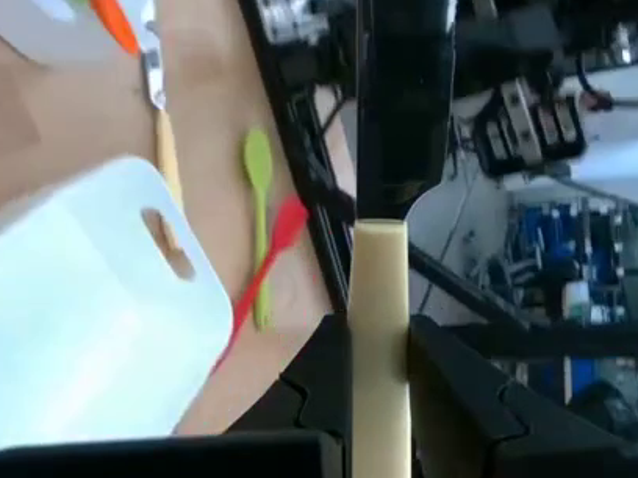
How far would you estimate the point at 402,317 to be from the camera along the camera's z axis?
0.322 ft

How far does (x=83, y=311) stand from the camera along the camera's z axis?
335 millimetres

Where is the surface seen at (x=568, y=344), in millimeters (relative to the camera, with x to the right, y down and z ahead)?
(283, 120, 563)

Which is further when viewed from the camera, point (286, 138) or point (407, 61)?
point (286, 138)

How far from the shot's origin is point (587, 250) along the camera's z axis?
480.4 centimetres

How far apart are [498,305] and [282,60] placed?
1.222ft

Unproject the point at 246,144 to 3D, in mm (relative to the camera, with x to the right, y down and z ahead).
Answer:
(-72, -94, 507)

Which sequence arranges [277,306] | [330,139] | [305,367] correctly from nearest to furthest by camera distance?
1. [305,367]
2. [277,306]
3. [330,139]

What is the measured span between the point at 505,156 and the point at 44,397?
0.309 meters

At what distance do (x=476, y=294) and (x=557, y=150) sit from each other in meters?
0.338

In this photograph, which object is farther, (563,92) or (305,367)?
(563,92)

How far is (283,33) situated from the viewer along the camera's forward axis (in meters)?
0.553

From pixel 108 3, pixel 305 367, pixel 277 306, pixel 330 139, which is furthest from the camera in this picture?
pixel 330 139

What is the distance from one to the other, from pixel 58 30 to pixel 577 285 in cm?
530.5

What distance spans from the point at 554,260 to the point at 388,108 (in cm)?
540.1

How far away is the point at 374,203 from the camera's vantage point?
9.8 cm

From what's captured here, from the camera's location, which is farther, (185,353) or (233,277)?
(233,277)

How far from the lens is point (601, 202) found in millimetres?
4736

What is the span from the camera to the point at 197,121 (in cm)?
45.8

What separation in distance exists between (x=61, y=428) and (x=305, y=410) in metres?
0.303

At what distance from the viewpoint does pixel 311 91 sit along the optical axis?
58.4 cm

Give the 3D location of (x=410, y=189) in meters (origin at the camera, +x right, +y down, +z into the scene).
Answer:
(0.018, -0.009, 0.097)

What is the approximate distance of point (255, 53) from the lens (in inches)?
21.74
